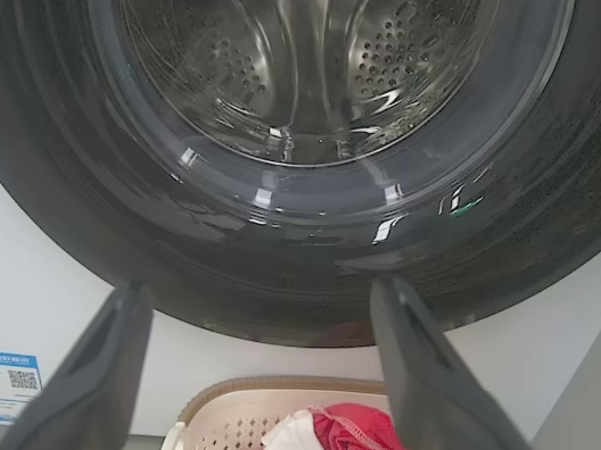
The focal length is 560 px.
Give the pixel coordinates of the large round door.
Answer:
(10, 94)

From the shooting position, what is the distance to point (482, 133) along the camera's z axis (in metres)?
0.44

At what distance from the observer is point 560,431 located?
0.73 meters

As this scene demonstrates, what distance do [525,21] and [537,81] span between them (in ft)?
0.14

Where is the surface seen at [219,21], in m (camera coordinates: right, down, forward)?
(-0.058, -0.146, 0.395)

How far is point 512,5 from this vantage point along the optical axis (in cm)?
39.6

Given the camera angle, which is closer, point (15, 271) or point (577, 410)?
point (15, 271)

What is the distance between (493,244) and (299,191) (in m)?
0.16

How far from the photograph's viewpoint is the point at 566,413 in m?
0.76

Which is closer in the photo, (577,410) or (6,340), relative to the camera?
(6,340)

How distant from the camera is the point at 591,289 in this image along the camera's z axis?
0.48 m

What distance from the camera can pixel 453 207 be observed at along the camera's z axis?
448 mm

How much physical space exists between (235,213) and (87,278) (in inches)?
5.34

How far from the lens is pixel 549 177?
424 millimetres

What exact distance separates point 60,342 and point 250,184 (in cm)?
22.7

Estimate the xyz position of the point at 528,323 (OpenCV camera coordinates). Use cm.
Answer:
(20.4, 8.9, 50.5)

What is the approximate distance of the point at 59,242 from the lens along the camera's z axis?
0.40 metres
